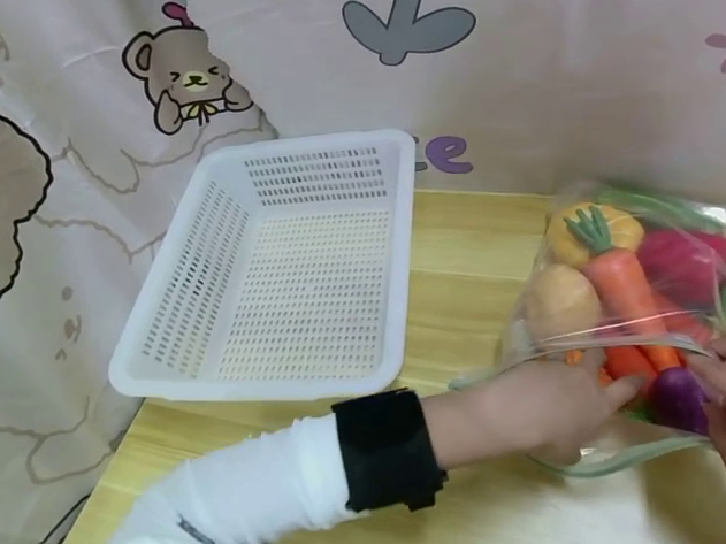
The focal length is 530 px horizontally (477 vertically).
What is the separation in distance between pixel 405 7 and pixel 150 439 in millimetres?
519

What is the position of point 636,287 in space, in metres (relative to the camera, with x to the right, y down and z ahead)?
(0.239, 0.015, 0.451)

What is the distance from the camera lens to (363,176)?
639 millimetres

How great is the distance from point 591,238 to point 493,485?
256 millimetres

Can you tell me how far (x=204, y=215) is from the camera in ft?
2.04

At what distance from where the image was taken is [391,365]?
428mm

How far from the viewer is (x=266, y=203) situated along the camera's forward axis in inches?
27.18

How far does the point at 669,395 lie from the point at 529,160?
0.31 m

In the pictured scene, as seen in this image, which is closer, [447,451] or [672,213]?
[447,451]

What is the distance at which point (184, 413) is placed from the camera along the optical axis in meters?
0.56

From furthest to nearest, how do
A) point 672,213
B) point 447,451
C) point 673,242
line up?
point 672,213 → point 673,242 → point 447,451

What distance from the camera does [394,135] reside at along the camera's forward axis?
1.946ft

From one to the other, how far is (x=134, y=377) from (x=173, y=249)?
0.504 feet

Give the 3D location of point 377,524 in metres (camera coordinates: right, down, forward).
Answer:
(0.013, 0.233, 0.451)

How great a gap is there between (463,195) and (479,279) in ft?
0.46

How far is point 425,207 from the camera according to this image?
2.206ft

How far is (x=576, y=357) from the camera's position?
38.6 centimetres

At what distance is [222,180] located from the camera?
647 mm

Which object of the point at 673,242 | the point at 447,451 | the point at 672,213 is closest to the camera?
the point at 447,451

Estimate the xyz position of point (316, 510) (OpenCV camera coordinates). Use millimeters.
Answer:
(-25, 145, 298)

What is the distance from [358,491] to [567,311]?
0.830 feet
